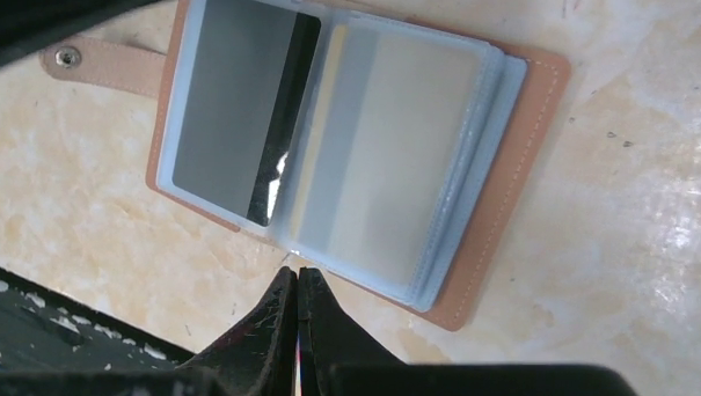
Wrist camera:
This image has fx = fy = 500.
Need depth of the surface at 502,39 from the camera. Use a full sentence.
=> Seen from the camera, the surface at 502,39 lies at a depth of 17.5 centimetres.
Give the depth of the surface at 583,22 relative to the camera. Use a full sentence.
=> The surface at 583,22 is at a depth of 16.6 centimetres.
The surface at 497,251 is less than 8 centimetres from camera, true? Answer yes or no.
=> no
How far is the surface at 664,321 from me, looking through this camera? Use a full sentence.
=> The camera sees the surface at 664,321 at a depth of 17.1 centimetres.
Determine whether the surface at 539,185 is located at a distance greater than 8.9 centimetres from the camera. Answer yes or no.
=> yes
